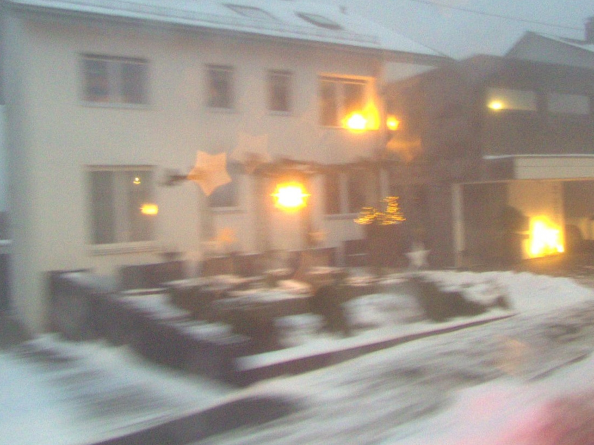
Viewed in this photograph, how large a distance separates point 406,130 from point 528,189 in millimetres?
4152

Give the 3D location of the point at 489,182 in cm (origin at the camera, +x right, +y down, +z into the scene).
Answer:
(564, -114, 1656)

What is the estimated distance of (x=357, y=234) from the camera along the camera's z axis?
58.7ft

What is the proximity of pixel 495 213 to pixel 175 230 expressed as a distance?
9.52m

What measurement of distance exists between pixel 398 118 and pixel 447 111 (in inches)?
104

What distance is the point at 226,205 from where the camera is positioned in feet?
51.2

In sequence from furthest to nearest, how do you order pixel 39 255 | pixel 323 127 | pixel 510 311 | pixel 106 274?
pixel 323 127, pixel 106 274, pixel 39 255, pixel 510 311

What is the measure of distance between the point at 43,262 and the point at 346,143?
9.81 m

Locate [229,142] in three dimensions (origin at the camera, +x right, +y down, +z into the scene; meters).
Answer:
(-1.95, -2.22, 15.40)

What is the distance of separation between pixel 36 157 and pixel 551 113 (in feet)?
46.9

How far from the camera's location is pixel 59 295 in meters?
10.7

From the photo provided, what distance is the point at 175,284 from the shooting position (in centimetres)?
1109

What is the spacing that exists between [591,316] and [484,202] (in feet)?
28.8

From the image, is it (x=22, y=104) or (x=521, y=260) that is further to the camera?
(x=521, y=260)

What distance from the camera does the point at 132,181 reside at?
14386 millimetres

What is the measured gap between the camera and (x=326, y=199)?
56.7 feet

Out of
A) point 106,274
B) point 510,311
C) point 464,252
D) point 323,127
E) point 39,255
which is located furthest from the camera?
point 323,127

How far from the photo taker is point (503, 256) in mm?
16853

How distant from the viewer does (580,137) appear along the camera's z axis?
55.9ft

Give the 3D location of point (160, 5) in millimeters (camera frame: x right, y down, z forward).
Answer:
(-329, -507, 1274)

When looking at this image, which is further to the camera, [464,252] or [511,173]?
[464,252]

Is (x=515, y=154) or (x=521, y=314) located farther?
(x=515, y=154)

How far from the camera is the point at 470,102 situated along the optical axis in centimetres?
1526
